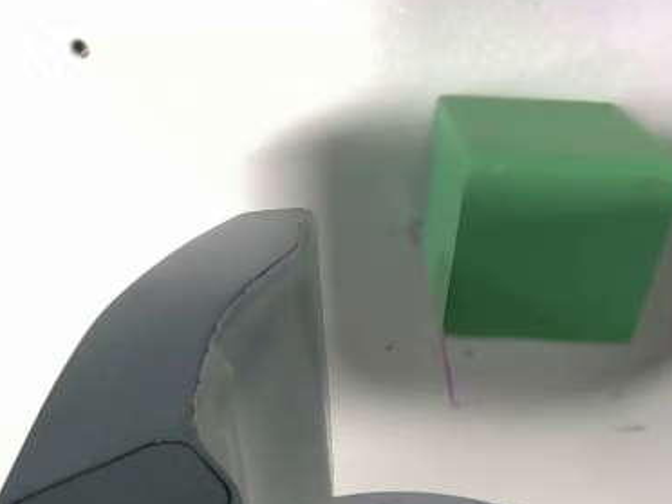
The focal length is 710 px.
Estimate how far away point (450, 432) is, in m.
0.213
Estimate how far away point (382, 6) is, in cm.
15.1
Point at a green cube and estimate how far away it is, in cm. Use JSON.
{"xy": [555, 197], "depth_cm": 13.3}
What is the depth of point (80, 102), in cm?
16.4
